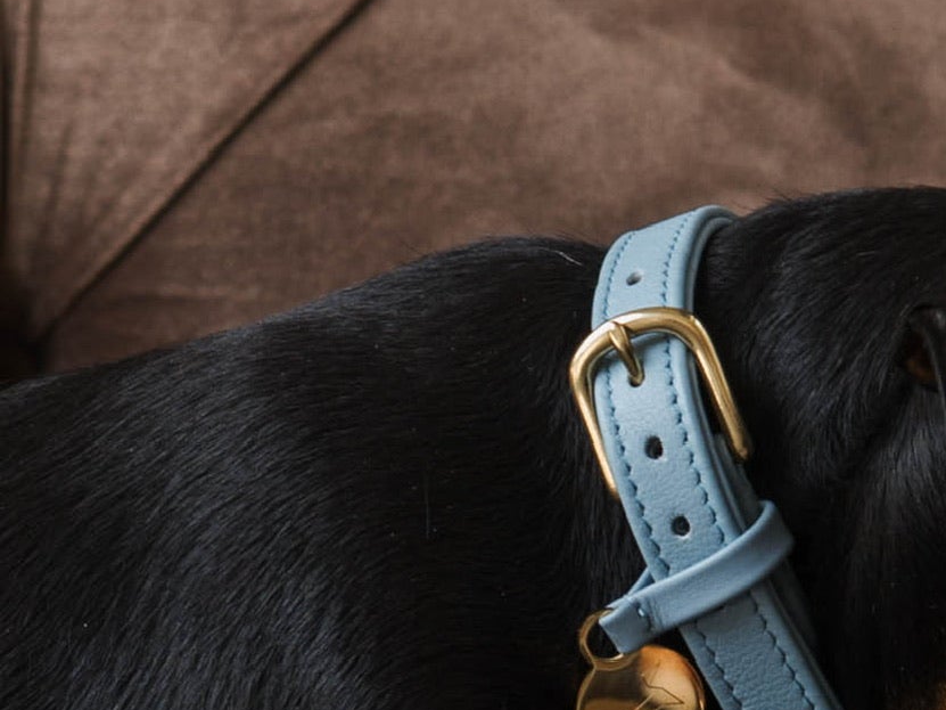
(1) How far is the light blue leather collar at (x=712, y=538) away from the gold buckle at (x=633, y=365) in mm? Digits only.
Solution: 36
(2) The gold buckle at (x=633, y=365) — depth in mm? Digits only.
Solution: 648
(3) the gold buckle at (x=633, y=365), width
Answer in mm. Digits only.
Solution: 31
